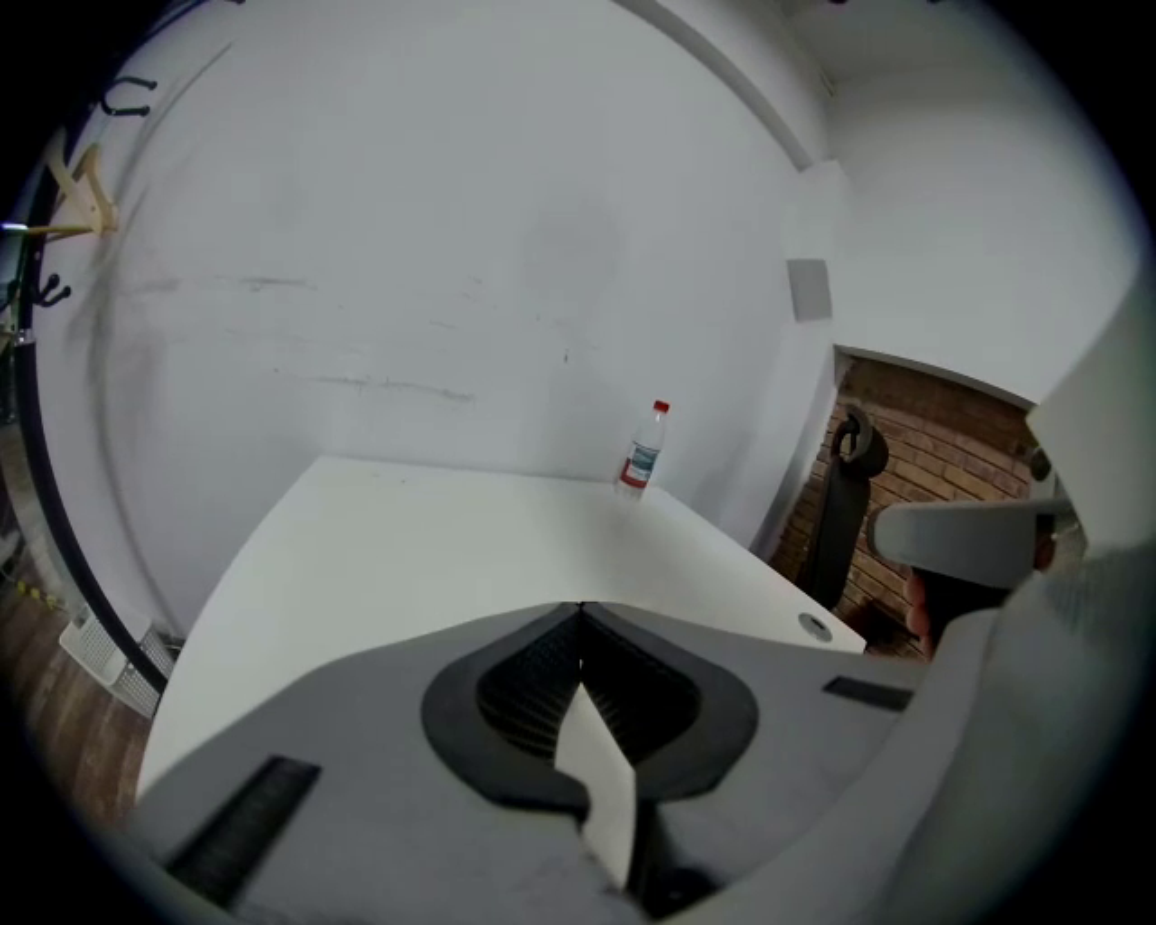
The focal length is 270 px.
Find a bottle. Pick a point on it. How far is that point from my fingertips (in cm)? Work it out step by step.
Where the fingertips would meet: at (598, 585), depth ≈ 11.0 cm
Bottle: at (636, 474), depth ≈ 59.7 cm
Forward = object depth − fingertip depth = 59.7 − 11.0 = 48.7 cm
Right of the fingertips ≈ 11.9 cm
Down from the fingertips ≈ -2.4 cm
Distance = √(forward² + right² + down²) = √(48.7² + 11.9² + (-2.4)²) = 50.2 cm
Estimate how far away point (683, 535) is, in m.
0.53
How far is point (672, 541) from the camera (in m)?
0.50
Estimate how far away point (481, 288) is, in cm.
42.5
